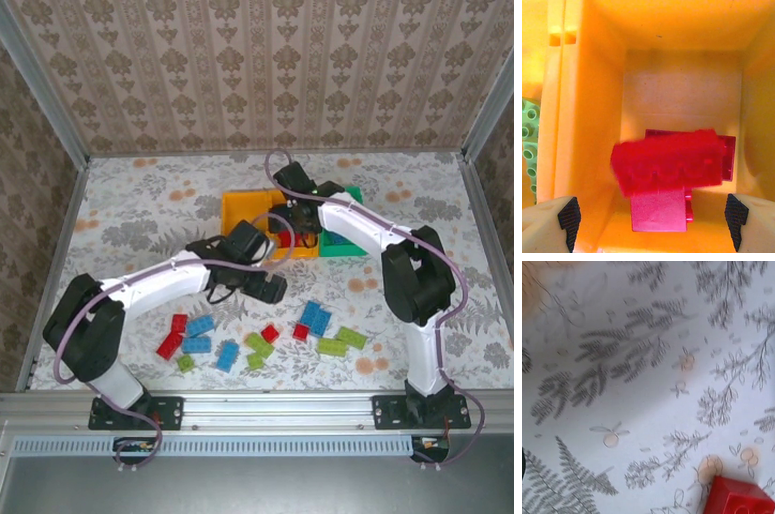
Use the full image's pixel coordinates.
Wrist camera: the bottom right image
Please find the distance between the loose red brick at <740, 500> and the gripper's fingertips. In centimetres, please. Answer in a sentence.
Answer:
The gap from the gripper tips to the loose red brick at <740, 500> is around 9.2 cm.
